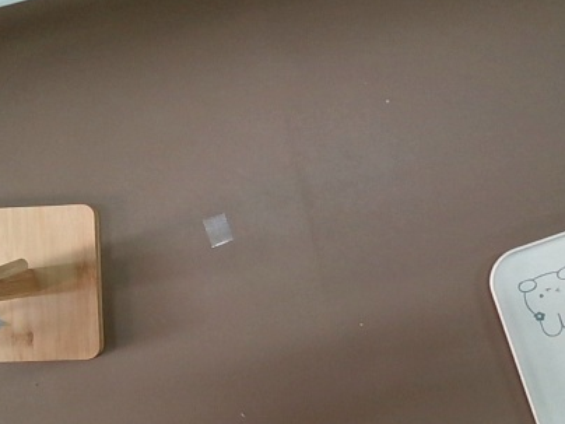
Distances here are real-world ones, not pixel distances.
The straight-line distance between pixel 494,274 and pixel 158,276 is 34.2 centimetres.
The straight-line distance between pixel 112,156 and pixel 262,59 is 18.6 centimetres.
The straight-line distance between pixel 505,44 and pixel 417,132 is 12.7 centimetres.
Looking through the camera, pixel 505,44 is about 55.8 centimetres away.
